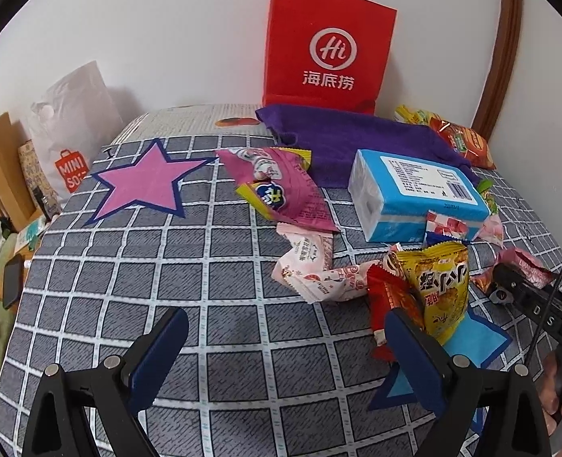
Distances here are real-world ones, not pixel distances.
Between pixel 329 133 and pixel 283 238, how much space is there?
26.0cm

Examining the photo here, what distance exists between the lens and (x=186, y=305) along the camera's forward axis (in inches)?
6.65

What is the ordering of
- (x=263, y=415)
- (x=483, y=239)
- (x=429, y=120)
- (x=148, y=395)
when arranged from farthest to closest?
(x=429, y=120), (x=483, y=239), (x=263, y=415), (x=148, y=395)

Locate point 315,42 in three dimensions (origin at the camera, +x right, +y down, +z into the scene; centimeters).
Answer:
(5.7, -32.4, 33.7)

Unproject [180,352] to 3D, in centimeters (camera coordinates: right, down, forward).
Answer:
(-6.7, 8.1, 14.0)

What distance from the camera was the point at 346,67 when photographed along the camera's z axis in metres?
0.373

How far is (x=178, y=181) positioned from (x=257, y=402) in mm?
250

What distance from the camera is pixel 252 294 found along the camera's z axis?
182 millimetres

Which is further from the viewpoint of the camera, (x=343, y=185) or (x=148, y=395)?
(x=343, y=185)

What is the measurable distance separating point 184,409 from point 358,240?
0.204m

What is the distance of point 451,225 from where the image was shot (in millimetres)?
207

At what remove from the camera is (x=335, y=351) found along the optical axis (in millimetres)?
149

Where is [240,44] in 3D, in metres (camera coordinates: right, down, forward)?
(-0.087, -0.391, 0.412)

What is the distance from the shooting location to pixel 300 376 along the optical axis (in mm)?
136

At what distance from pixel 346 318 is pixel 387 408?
0.247ft

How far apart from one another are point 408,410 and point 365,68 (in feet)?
1.642

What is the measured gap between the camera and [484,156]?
1.365ft

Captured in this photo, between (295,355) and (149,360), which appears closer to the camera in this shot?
(149,360)

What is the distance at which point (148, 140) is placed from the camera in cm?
33.5

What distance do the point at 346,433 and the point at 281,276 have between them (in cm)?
12.1

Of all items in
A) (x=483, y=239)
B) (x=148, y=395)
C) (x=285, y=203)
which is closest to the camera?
(x=148, y=395)

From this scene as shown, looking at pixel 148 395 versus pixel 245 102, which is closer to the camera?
pixel 148 395

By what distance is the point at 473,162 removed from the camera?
419 millimetres
